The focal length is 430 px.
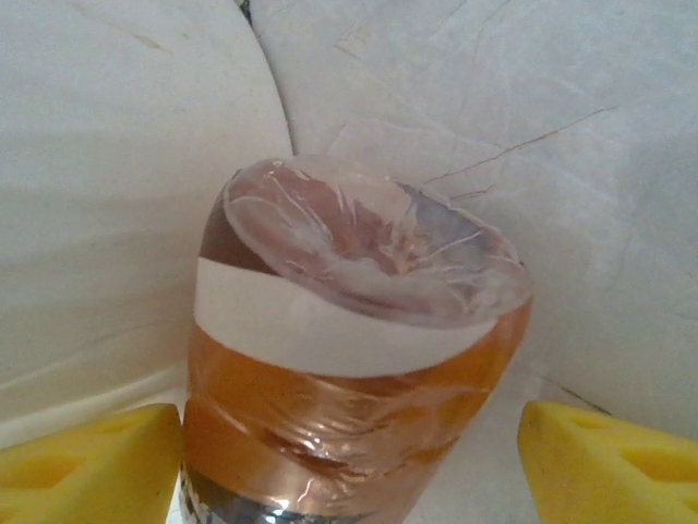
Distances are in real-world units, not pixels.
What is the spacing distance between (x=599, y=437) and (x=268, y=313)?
5.9 cm

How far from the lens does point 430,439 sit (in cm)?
7.1

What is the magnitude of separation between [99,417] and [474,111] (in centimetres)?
10.6

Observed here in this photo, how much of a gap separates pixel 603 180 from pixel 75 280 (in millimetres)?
104

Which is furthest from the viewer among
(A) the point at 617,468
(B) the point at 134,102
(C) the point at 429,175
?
(C) the point at 429,175

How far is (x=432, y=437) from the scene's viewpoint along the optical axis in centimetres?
7.1

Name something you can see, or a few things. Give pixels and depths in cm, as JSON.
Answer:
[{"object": "orange-brown label", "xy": [349, 360], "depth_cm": 6.4}]

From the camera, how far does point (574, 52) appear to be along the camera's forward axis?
0.086 m

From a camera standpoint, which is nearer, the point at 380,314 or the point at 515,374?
the point at 380,314

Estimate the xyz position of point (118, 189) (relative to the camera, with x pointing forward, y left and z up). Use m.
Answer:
(0.082, 0.044, 0.014)

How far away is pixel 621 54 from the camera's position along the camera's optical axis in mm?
81

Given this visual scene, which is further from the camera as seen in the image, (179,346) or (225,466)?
(179,346)

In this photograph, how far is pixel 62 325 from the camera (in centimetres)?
7.9

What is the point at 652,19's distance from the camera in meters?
0.078

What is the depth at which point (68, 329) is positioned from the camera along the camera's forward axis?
8.0cm

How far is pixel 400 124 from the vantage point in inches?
4.34

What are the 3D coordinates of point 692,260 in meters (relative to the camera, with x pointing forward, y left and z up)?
(0.079, -0.065, 0.001)

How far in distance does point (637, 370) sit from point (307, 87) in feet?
0.360
